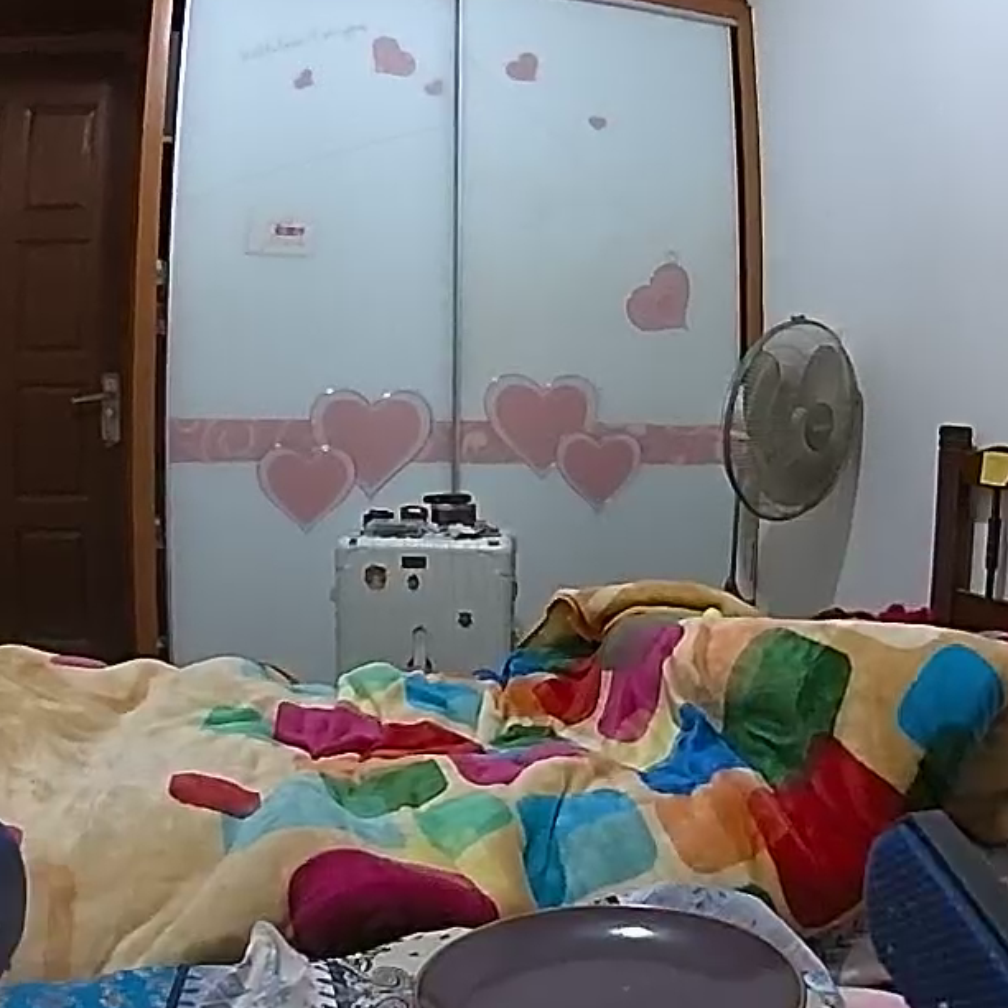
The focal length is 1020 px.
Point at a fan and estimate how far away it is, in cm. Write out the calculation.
Position in the image: (794, 409)
Endpoints: (793, 318), (793, 518)
Span in the image = 518 - 318 = 200 px
True span ≈ 42.2 cm
Distance = focal length × true span / span in the image = 1020 × 42.2 / 200 = 215.2 cm
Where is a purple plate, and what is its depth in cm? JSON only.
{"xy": [603, 995], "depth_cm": 48.6}
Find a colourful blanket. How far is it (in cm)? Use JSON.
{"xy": [658, 735], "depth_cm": 108.0}
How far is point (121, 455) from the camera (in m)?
2.785
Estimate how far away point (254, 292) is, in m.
2.281
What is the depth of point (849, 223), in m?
2.133
